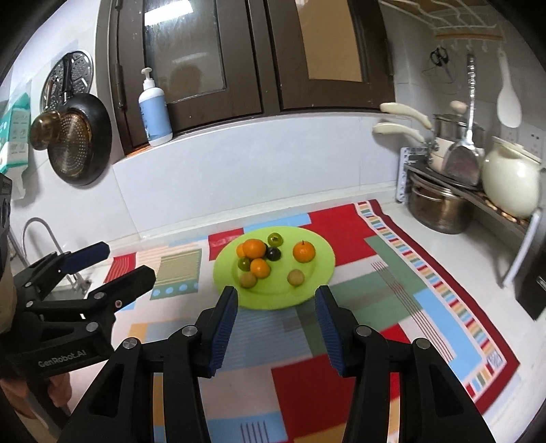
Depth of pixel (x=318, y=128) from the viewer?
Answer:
Roughly 0.421 meters.
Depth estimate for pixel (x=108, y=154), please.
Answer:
Close to 0.329 meters.
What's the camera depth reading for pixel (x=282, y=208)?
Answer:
Approximately 0.494 meters.
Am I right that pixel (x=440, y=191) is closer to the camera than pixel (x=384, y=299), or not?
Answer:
no
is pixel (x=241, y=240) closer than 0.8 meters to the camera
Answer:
yes
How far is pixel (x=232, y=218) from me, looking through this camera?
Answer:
About 0.482 meters.
